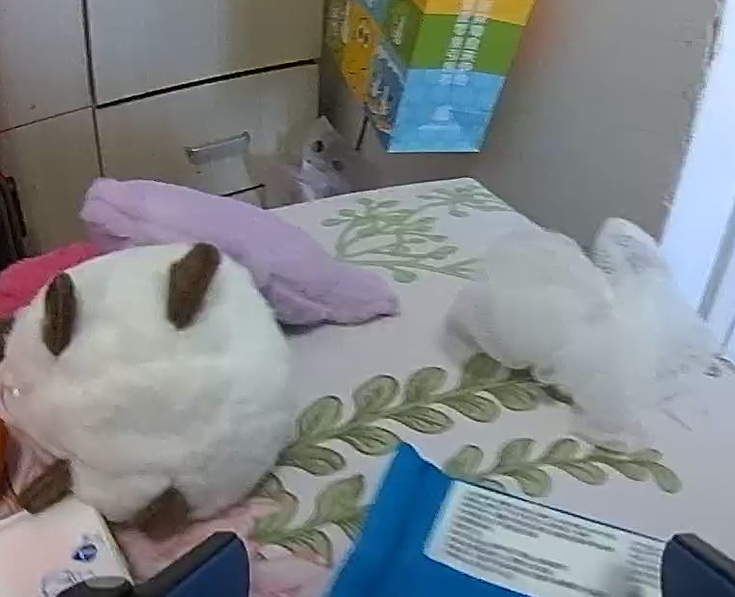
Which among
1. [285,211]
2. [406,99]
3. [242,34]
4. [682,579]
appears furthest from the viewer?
[242,34]

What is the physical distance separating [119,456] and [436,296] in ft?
0.548

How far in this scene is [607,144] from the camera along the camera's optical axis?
601 mm

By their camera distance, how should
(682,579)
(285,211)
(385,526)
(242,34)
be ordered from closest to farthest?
(682,579) → (385,526) → (285,211) → (242,34)

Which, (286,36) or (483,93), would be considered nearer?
(483,93)

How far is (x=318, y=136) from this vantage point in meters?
1.071

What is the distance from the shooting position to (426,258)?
1.076 feet

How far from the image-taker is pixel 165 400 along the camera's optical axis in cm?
16.8

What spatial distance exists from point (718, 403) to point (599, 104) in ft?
1.339

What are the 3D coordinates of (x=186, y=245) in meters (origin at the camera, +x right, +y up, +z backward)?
(-0.049, 0.015, -0.191)

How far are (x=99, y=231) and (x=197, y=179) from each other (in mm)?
877

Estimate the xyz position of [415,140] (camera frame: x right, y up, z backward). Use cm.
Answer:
(4.5, 15.6, -70.1)

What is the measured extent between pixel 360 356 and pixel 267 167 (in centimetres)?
88.0

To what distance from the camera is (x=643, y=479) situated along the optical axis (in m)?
0.220

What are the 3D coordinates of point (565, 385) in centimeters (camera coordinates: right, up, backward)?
(6.8, -3.0, -24.2)

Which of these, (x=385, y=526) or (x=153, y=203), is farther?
(x=153, y=203)

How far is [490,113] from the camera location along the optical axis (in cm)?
69.7

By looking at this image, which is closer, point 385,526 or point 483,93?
point 385,526

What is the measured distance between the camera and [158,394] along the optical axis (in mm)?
167

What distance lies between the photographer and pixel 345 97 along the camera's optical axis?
1025mm

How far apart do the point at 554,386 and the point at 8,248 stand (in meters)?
0.652

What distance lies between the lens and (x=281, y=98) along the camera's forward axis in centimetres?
106.3

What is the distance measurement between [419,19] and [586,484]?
19.75 inches
